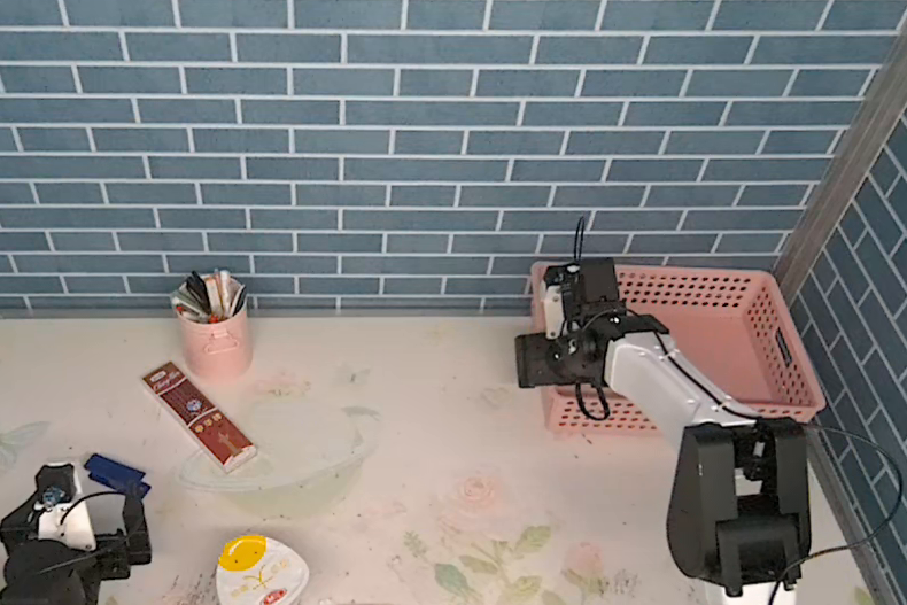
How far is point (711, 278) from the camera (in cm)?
120.0
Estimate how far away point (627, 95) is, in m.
1.00
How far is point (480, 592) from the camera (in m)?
0.96
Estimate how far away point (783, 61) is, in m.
0.97
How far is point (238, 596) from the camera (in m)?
0.85
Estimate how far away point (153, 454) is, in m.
1.07
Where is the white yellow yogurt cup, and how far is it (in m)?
(257, 578), 0.861 m
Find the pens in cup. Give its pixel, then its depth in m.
(208, 297), 1.114 m
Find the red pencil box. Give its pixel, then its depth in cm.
(215, 432), 108.4 cm
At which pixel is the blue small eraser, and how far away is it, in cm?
(101, 470), 104.0 cm
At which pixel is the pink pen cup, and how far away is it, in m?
(221, 351), 1.103 m
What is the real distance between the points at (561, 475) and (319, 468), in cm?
31.0
